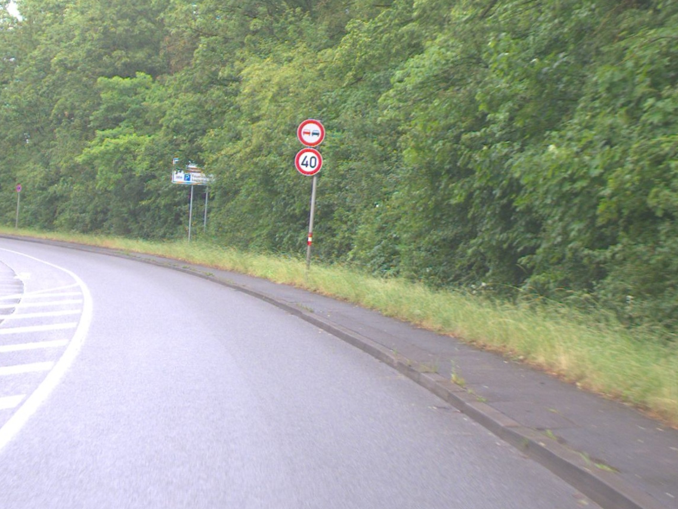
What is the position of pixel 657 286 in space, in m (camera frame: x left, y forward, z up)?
(-3.67, 23.66, -0.36)

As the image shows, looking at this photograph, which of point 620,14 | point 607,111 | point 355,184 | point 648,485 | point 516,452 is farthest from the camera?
point 355,184

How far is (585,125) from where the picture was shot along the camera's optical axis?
26.0 meters

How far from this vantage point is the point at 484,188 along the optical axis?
31899 mm

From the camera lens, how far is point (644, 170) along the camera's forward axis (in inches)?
922

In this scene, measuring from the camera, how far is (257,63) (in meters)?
64.5

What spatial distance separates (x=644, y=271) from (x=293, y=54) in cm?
4385

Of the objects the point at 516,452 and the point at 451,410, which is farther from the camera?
the point at 451,410

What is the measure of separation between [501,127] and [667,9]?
5.03m

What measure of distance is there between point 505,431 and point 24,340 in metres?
11.4

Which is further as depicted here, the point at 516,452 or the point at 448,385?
the point at 448,385

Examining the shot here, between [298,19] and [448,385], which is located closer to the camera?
[448,385]

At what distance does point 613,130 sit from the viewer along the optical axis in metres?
24.5

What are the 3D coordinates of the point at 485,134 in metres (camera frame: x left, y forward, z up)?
(-2.18, 30.40, 1.76)

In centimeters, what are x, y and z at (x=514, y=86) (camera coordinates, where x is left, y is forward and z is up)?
(-244, 2840, 231)

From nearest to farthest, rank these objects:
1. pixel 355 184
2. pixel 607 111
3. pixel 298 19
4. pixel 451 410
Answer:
pixel 451 410
pixel 607 111
pixel 355 184
pixel 298 19

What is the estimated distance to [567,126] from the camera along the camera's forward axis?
29830mm

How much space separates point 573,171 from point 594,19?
4.66 meters

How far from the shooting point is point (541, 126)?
30.0 m

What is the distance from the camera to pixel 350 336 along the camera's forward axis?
27394 millimetres

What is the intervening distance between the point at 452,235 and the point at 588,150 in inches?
548

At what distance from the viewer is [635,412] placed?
631 inches

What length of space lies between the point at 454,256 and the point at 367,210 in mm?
8023
